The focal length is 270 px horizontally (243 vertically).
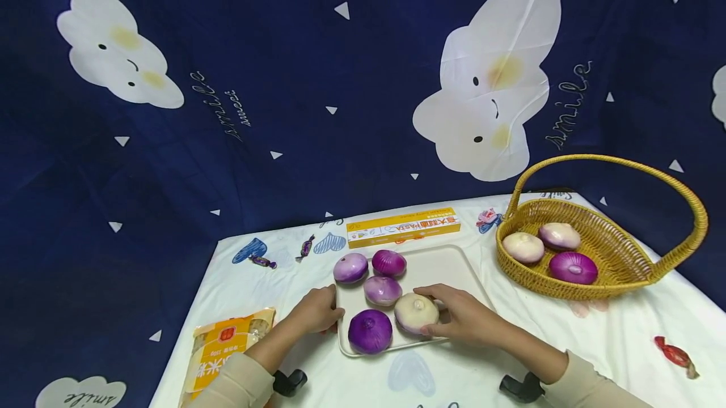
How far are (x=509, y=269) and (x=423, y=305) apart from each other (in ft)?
0.687

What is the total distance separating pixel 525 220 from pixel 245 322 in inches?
26.47

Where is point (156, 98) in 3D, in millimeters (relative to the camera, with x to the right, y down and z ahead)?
(-381, -207, 473)

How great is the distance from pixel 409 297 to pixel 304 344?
222 mm

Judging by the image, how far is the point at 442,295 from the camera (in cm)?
44.4

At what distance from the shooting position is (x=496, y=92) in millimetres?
545

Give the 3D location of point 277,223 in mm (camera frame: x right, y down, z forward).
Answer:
(-259, 60, 738)

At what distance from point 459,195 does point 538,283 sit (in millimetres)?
318

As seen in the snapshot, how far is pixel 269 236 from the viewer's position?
2.394ft

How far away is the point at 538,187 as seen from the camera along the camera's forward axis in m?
0.741

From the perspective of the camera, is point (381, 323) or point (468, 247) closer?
point (381, 323)

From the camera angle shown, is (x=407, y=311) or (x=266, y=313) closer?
(x=407, y=311)

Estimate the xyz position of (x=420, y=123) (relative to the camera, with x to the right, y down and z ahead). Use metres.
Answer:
(0.105, -0.186, 0.555)

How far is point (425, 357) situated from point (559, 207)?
18.69 inches

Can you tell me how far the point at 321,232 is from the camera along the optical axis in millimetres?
714

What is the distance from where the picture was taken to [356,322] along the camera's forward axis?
467mm

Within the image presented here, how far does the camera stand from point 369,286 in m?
0.515

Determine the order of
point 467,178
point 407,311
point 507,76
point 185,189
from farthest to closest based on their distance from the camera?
point 467,178 > point 185,189 > point 507,76 > point 407,311

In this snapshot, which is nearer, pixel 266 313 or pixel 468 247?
pixel 266 313

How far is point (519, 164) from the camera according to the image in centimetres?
66.1

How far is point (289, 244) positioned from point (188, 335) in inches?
11.10

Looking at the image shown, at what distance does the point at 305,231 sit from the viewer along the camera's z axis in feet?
2.382

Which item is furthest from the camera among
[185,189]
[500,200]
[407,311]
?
[500,200]
